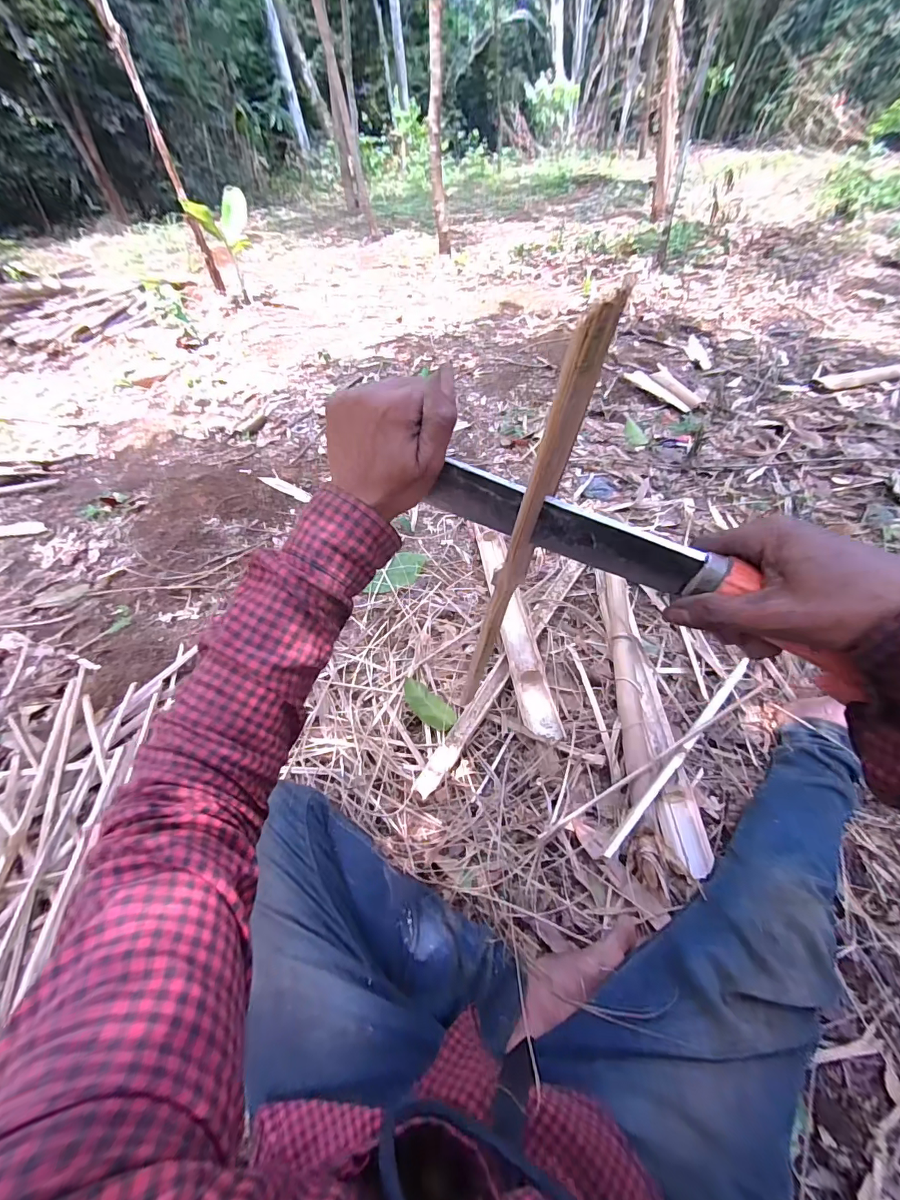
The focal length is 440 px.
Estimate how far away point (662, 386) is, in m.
1.579
